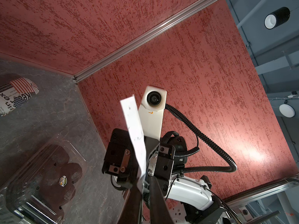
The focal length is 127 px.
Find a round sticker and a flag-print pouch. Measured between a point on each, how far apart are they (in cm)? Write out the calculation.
Round sticker: at (62, 180), depth: about 32.9 cm
Flag-print pouch: at (8, 96), depth: about 33.4 cm
Gap in the image plane: about 25.2 cm
Depth gap = 33.4 - 32.9 = 0.5 cm
Straight-line distance = sqrt(gap in the image plane^2 + depth gap^2) = sqrt(25.2^2 + 0.5^2) = 25.2 cm
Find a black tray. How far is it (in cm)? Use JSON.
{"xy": [50, 176], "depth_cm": 31.0}
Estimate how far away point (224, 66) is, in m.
0.703
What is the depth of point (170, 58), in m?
0.733
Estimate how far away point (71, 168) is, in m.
0.372
